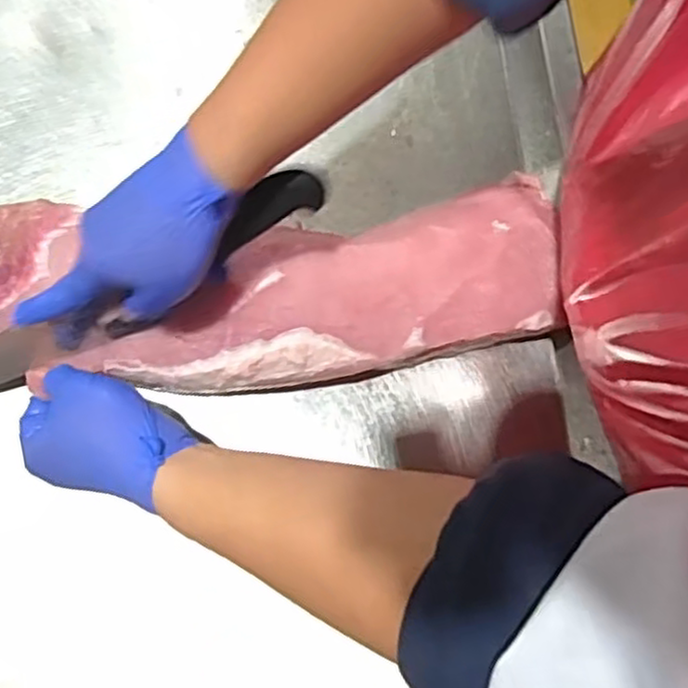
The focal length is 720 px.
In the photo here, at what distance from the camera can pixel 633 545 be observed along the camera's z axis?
0.869 ft

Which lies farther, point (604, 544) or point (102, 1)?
point (102, 1)

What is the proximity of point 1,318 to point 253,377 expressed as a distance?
17.9 cm

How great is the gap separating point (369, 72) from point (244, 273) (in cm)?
16.7

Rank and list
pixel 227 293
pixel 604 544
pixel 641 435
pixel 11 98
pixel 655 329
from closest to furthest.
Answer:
1. pixel 604 544
2. pixel 655 329
3. pixel 641 435
4. pixel 227 293
5. pixel 11 98

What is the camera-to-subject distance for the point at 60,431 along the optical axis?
16.32 inches

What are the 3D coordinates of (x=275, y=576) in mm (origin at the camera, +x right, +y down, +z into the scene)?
(-34, 112, 354)

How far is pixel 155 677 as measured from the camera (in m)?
0.476

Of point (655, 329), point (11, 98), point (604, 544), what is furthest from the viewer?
point (11, 98)

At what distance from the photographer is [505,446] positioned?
1.698 feet

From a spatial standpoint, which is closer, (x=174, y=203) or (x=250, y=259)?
(x=174, y=203)

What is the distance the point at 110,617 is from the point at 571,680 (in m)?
0.327

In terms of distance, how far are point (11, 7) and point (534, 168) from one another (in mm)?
461

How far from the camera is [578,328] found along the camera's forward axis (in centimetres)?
46.1

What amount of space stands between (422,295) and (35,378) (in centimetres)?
26.6

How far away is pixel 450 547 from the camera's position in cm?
31.6

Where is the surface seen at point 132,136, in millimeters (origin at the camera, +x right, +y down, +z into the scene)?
(-171, -169, 559)

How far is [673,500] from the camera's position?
0.288 meters

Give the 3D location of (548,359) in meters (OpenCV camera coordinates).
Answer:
(0.142, 0.010, 0.534)

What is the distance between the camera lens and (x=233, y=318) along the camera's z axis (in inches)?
18.51

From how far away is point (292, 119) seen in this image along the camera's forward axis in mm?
354

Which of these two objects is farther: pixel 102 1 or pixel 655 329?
pixel 102 1

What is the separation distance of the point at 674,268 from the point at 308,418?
0.267 meters
